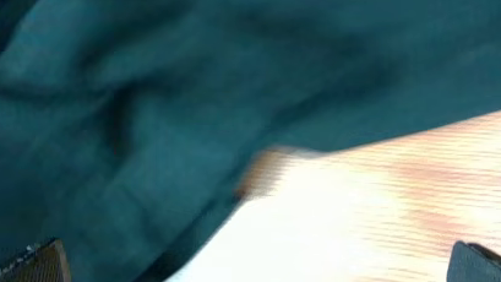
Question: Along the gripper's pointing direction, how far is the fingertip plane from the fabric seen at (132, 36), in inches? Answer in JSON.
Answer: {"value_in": 5.9}

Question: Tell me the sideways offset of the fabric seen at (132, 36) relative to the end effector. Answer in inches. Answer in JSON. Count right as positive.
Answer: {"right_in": -3.0}

